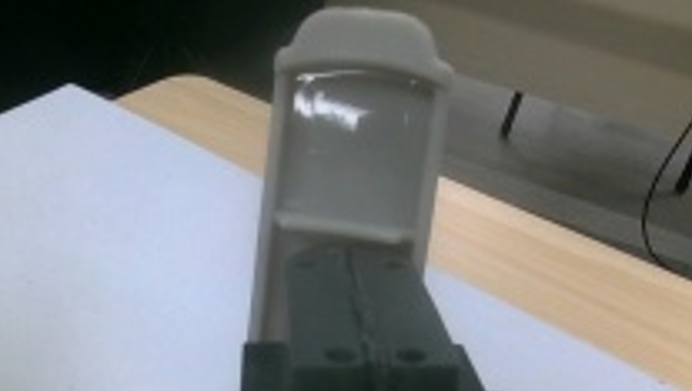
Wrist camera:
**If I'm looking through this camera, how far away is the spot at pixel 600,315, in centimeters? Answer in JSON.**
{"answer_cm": 36}

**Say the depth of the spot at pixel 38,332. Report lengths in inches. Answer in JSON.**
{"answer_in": 12}

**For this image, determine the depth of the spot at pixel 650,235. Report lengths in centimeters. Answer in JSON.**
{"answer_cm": 151}

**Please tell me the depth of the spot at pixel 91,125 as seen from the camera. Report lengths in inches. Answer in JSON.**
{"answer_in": 17}

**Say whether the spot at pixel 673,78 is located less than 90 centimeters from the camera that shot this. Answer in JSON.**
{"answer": false}

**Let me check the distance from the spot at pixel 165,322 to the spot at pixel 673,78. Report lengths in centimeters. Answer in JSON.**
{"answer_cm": 121}

